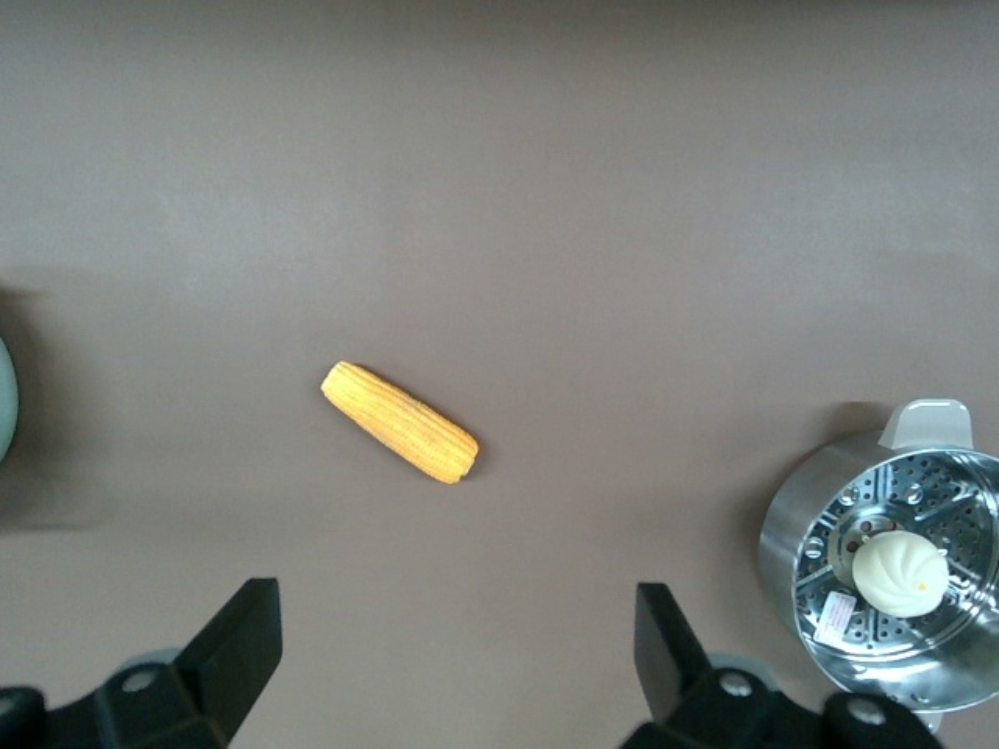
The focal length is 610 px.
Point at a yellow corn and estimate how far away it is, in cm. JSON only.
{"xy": [386, 412], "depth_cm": 54.2}
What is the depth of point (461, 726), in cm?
62.6
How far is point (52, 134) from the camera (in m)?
0.56
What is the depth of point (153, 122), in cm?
55.2
